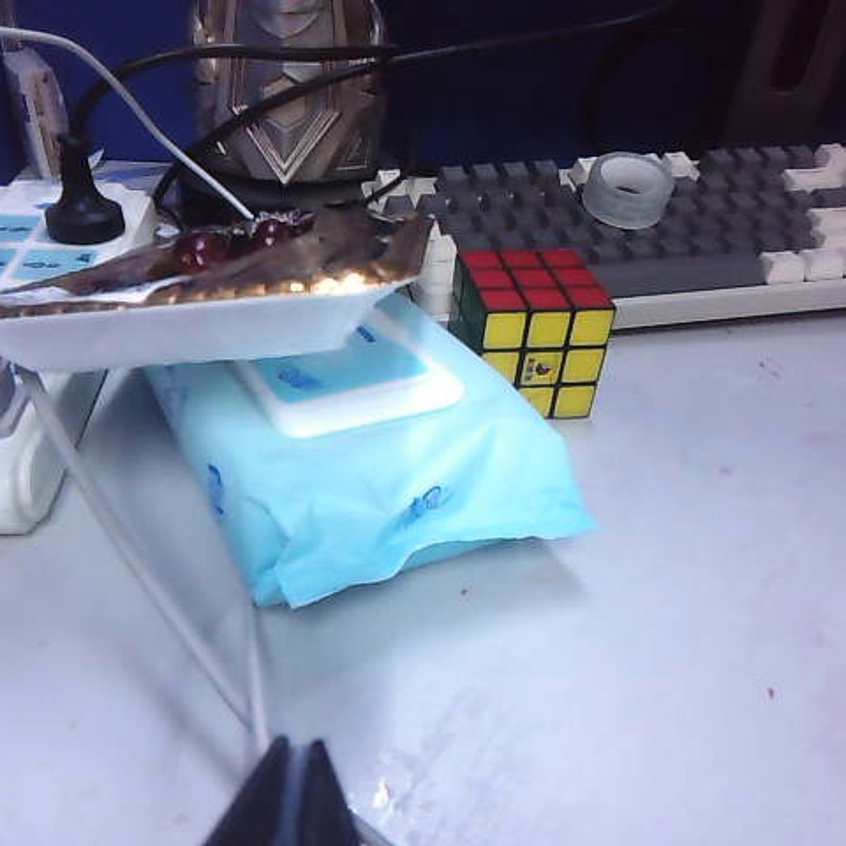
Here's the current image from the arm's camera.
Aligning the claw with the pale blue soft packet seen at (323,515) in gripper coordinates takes 0.8 cm left and 5.9 cm down.
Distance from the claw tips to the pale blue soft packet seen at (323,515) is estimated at 14.2 cm.
